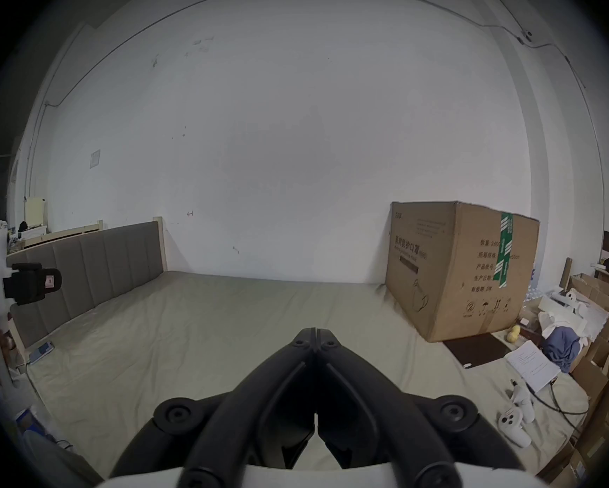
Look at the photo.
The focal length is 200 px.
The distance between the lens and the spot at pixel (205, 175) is 44.4 inches.
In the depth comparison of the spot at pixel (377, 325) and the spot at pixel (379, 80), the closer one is the spot at pixel (377, 325).
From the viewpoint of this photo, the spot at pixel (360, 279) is 46.6 inches away.
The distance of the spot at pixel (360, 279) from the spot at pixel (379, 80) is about 51.0 inches.
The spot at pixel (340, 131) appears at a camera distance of 40.5 inches.
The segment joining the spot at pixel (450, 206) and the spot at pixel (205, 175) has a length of 50.7 inches.
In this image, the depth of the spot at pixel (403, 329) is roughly 26.1 inches.
